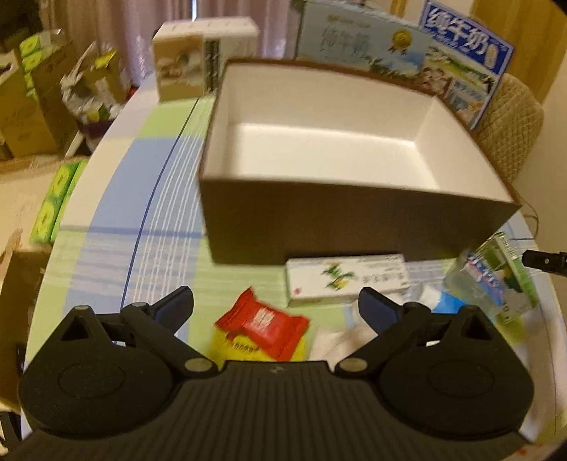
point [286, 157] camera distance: 365mm.
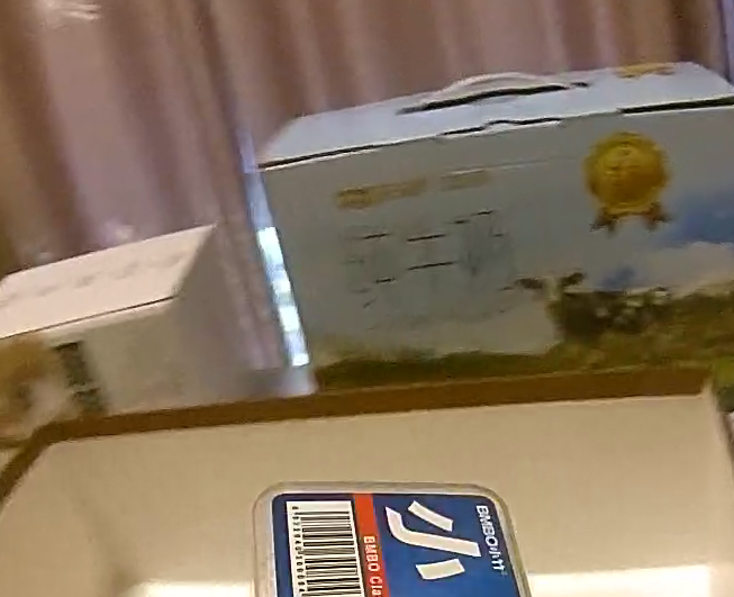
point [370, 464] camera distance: 394mm.
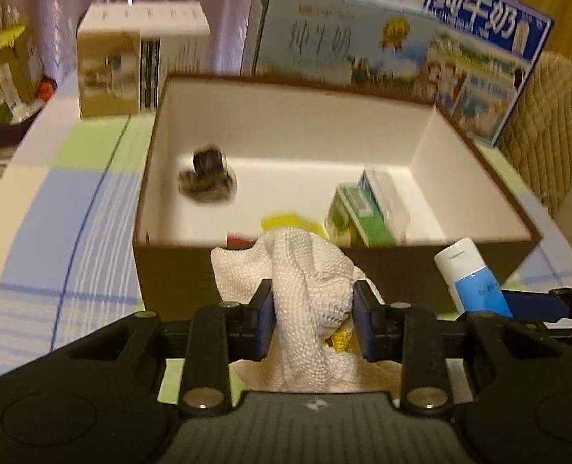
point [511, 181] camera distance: 576mm.
